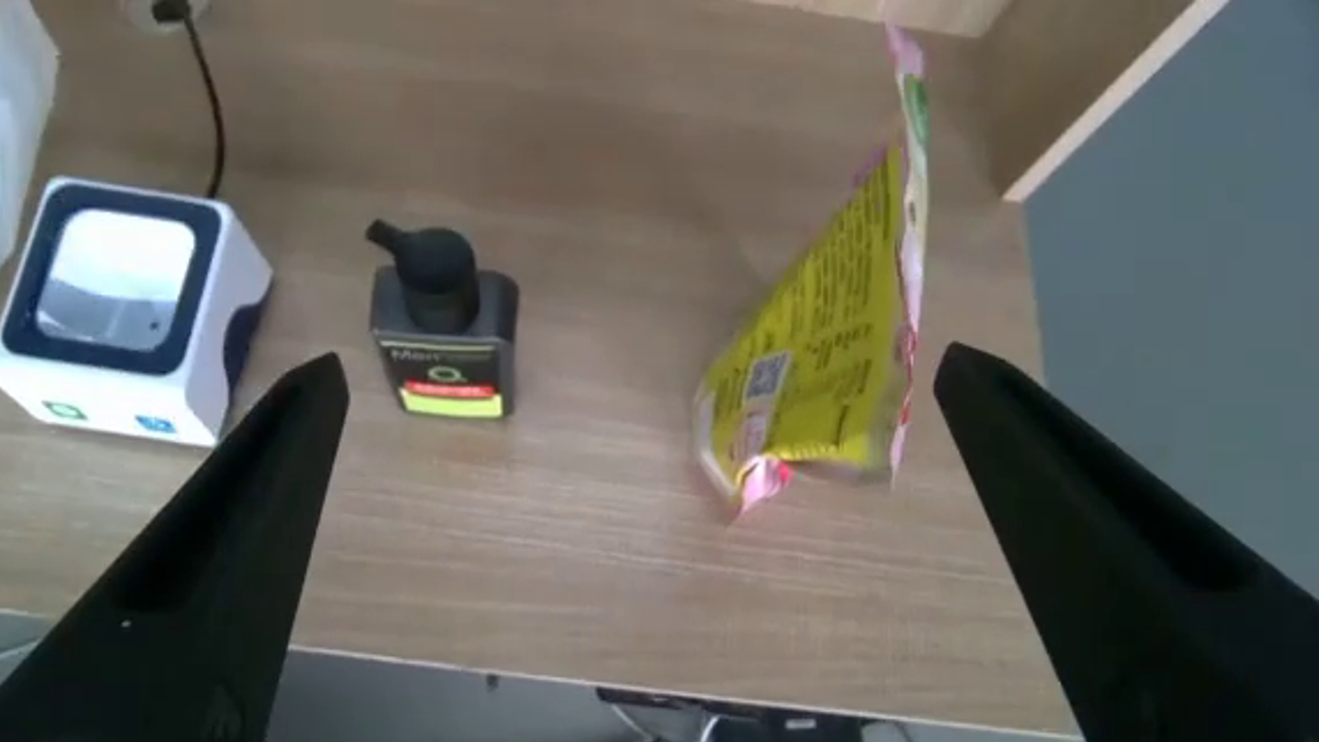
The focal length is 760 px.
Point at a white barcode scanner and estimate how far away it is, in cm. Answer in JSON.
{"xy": [144, 279], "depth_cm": 37.0}
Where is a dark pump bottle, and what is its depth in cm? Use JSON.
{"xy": [446, 303], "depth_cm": 30.7}
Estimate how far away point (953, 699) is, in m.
0.39
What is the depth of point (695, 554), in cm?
40.7
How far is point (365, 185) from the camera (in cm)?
46.4
